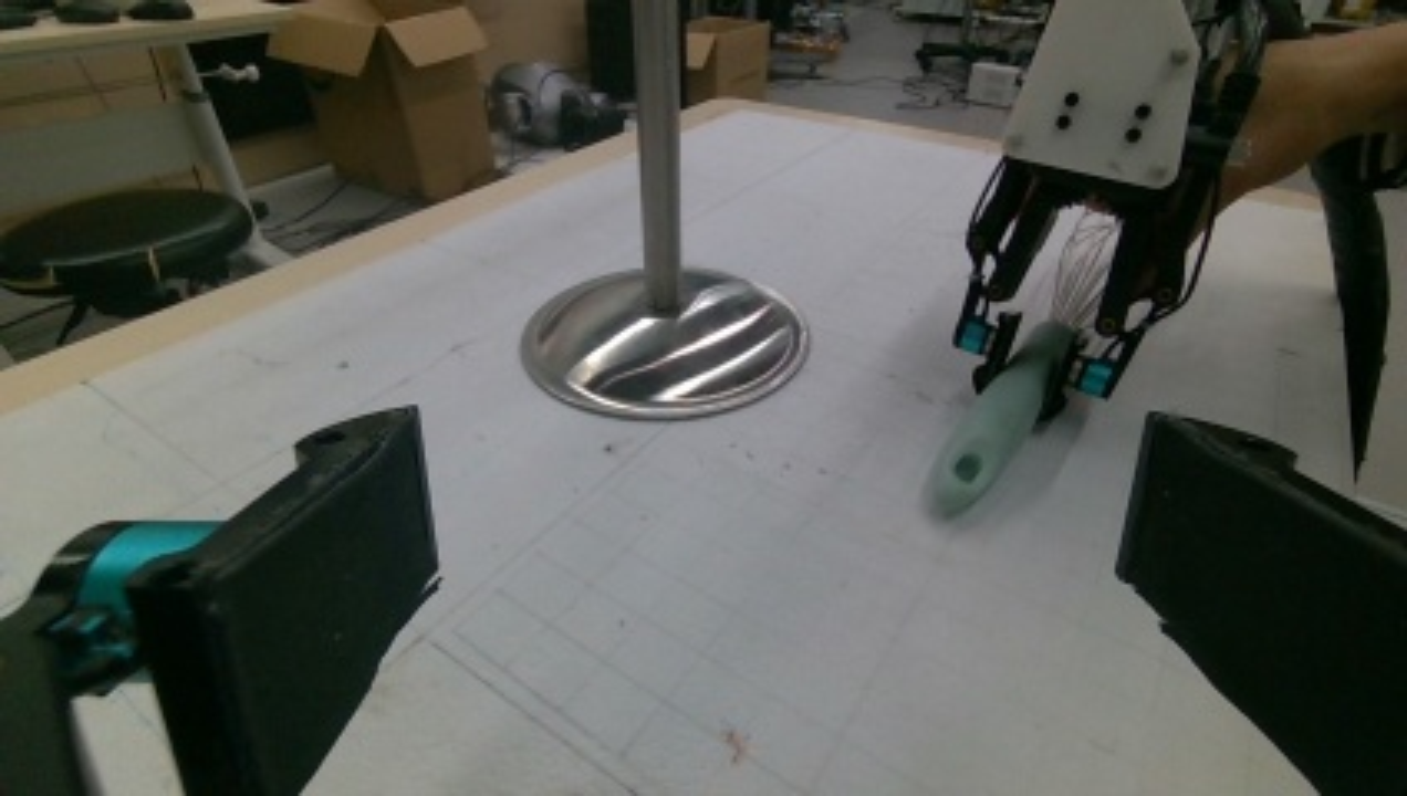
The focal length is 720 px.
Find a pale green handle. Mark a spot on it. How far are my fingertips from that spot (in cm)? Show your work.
Where the fingertips would meet: pixel (769, 438), depth ≈ 11.2 cm
Pale green handle: pixel (1000, 422), depth ≈ 28.1 cm
Ahead = object depth − fingertip depth = 28.1 − 11.2 = 16.9 cm
Right of the fingertips ≈ 10.7 cm
Down from the fingertips ≈ 0.4 cm
Total distance = √(ahead² + right² + down²) = √(16.9² + 10.7² + 0.4²) = 20.0 cm
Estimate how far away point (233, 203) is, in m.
1.075
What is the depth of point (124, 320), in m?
0.968
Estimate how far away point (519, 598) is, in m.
0.237
